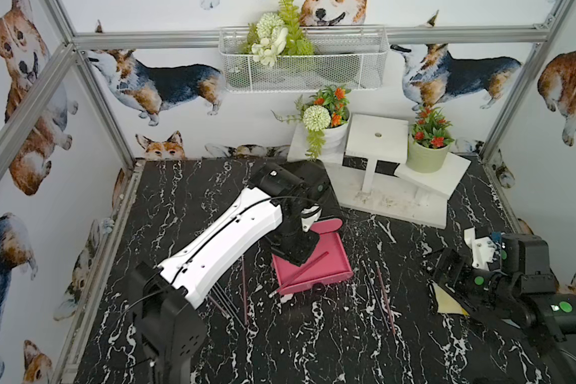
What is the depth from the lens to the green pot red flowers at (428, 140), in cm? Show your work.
Opposite edges: (409, 134), (448, 146)
True span ≈ 9.6 cm
Apparent span = √((448 − 409)² + (146 − 134)²) = 41 px
Focal length ≈ 380 px
Distance from the camera = focal length × true span / apparent span = 380 × 9.6 / 41 = 89.0 cm
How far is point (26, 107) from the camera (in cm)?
76.5
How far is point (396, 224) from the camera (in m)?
1.081
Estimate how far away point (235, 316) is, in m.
0.900
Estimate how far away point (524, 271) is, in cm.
57.1
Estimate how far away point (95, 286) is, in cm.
99.0
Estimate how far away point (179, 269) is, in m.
0.479
